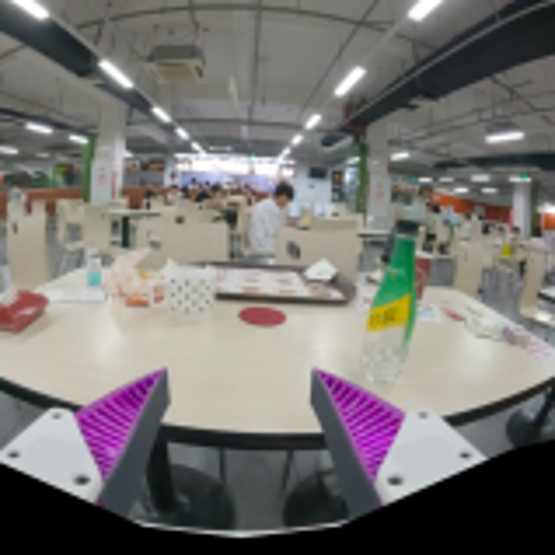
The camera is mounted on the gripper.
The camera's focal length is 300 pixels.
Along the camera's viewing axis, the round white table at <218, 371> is 36 cm out.
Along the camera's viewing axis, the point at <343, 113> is 609 cm out.
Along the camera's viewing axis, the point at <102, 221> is 227 cm out.
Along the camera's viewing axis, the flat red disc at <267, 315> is 56 cm out.
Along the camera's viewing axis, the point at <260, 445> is 26 cm out.
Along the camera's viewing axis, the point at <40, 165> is 572 cm out.
